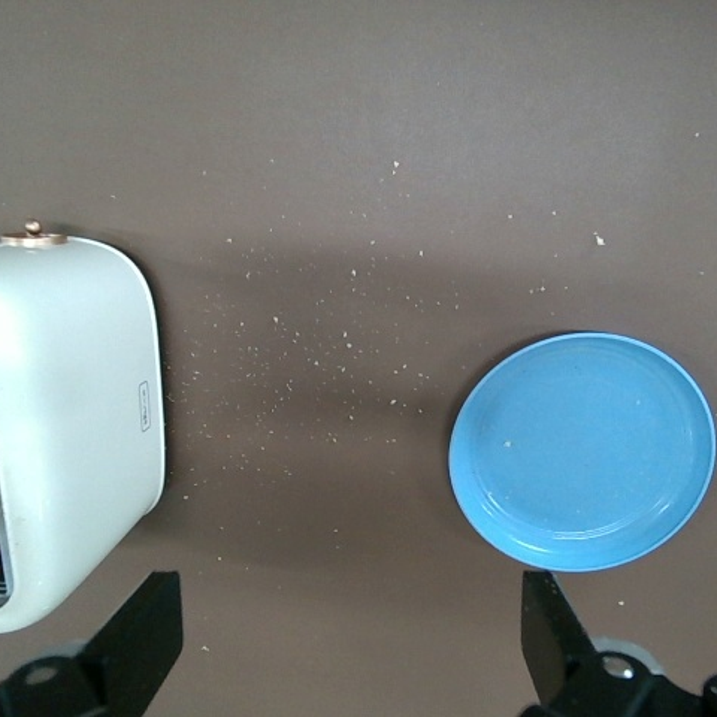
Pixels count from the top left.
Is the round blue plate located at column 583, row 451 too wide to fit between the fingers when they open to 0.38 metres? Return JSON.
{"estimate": false}
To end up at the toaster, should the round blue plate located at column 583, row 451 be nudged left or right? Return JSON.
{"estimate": "left"}
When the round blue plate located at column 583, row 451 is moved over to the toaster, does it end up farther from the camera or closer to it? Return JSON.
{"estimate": "closer"}
